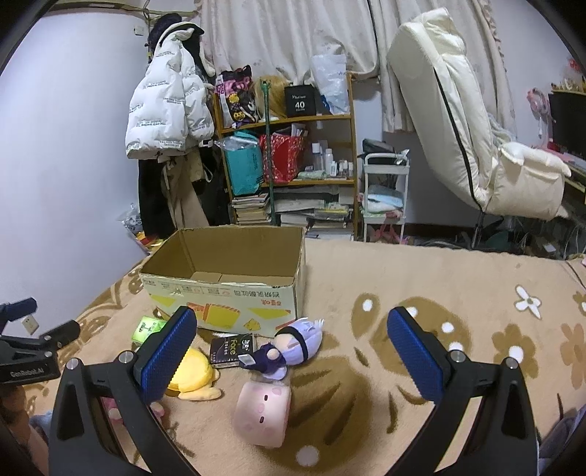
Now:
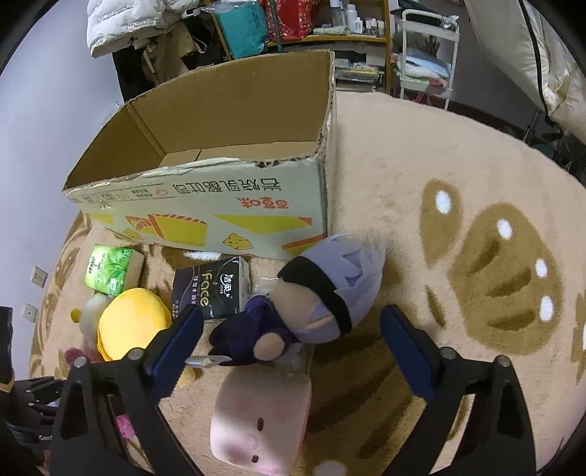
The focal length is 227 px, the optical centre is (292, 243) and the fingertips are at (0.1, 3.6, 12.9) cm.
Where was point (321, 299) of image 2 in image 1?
[294, 336]
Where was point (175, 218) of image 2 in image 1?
[223, 308]
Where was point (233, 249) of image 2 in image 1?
[248, 330]
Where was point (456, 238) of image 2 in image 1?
[374, 323]
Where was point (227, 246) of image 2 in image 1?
[245, 328]
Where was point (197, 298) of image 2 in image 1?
[228, 351]
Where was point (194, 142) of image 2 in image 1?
[218, 268]
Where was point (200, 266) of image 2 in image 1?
[229, 336]
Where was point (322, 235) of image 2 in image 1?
[295, 319]
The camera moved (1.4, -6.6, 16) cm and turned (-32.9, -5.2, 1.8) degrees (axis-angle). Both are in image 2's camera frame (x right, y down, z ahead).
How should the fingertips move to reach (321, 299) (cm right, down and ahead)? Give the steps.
In image 1: (294, 336)
Lens distortion: too large to triangulate
Estimated depth: about 9.6 cm
Right of the camera = (x - centre x) * depth / focal length = (321 - 292) * 9.6 / 227 = 1.2 cm
Down from the camera = (y - centre y) * depth / focal length = (299 - 243) * 9.6 / 227 = 2.4 cm
Offset = (right, down, depth) - fingertips = (1.2, 2.4, 9.6) - (0.1, 3.6, 12.9) = (1.1, -1.2, -3.3) cm
Would closing now pinch that exact spot? no
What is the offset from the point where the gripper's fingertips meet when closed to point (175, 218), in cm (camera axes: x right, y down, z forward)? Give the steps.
In image 1: (223, 308)
Lens distortion: too large to triangulate
Estimated depth: about 14.1 cm
Right of the camera: about -8.1 cm
Down from the camera: about -1.7 cm
Offset = (right, down, depth) - fingertips = (-8.1, -1.7, 14.1) - (0.1, 3.6, 12.9) = (-8.2, -5.3, 1.2) cm
Would closing now pinch that exact spot? no
